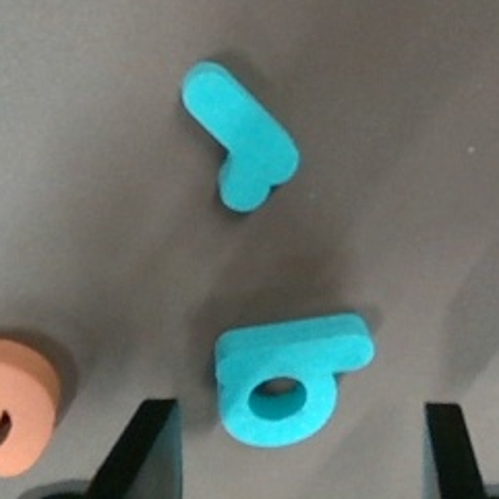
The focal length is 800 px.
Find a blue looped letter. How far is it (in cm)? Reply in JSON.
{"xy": [315, 348], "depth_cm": 16.0}
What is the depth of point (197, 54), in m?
0.14
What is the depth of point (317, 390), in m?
0.16
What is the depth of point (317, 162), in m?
0.15
